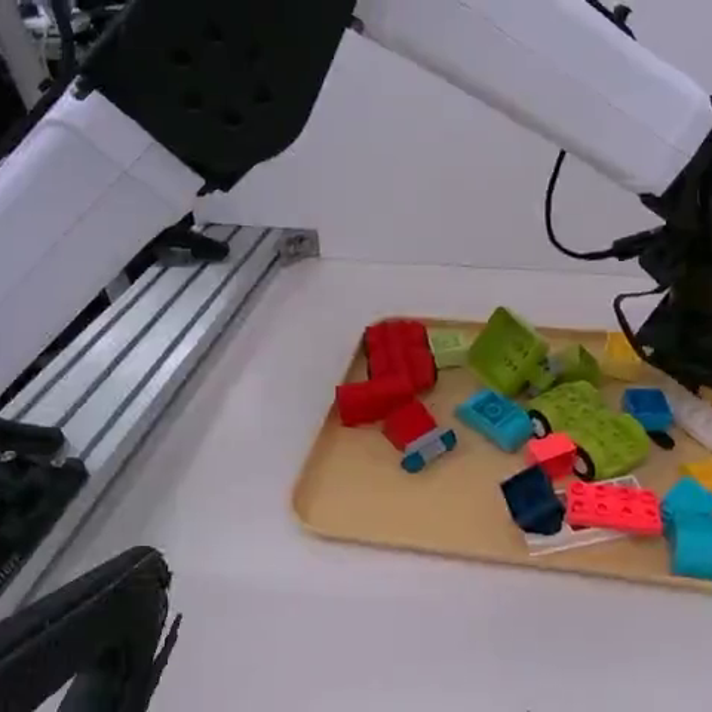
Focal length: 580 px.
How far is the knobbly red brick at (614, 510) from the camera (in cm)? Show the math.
Real size: about 3.3 cm
Opposite edges: (612, 530), (617, 484)
Apparent size = sqrt((617 - 612)^2 + (530 - 484)^2) = 46 px
Depth = focal length * real size / apparent size = 580 * 3.3 / 46 = 41.6 cm
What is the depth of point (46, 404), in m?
0.478
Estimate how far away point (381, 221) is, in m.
0.697
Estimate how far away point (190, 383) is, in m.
0.542
